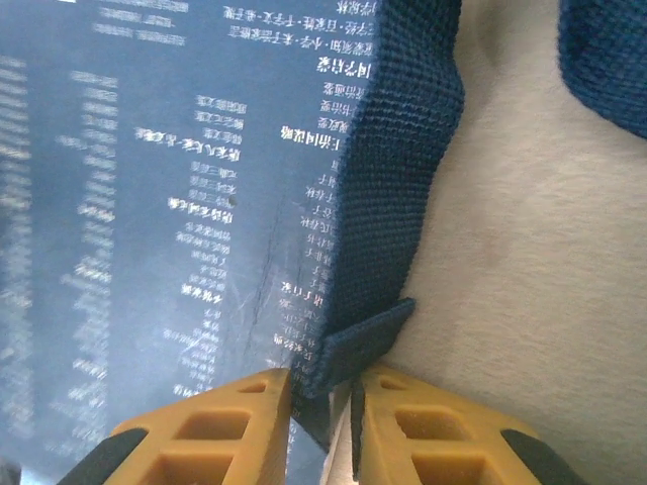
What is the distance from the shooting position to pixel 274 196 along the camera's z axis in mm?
84

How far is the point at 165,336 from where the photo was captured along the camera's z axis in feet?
0.33

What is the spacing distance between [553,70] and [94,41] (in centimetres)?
9.7

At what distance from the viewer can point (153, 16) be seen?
85mm

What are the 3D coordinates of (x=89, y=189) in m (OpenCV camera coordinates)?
(-0.060, -0.013, 0.103)

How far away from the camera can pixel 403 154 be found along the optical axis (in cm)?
7.1

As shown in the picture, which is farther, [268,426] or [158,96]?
[158,96]

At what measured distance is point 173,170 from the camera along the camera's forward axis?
0.09 meters

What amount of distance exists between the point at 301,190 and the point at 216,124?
0.080ft

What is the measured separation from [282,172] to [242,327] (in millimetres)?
38

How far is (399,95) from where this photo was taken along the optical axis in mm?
66

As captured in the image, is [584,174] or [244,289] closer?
[584,174]

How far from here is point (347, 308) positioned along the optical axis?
7.6cm

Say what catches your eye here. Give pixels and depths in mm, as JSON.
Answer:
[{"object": "dark bag strap", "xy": [399, 152], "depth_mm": 71}]

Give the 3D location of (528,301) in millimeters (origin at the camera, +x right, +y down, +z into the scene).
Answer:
(36, 11, 69)

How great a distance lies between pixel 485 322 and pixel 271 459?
0.147ft

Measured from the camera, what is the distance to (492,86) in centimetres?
6.9
